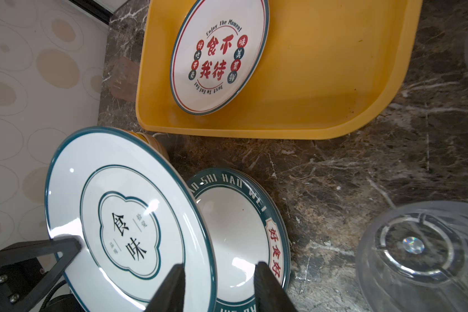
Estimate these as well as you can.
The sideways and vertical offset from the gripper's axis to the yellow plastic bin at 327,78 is 0.126 metres right and 0.075 metres up.
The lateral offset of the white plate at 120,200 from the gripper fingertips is 0.091 metres left.
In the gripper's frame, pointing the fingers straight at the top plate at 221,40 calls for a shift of 0.005 metres right and 0.121 metres up.
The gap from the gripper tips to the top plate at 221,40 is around 0.311 metres.
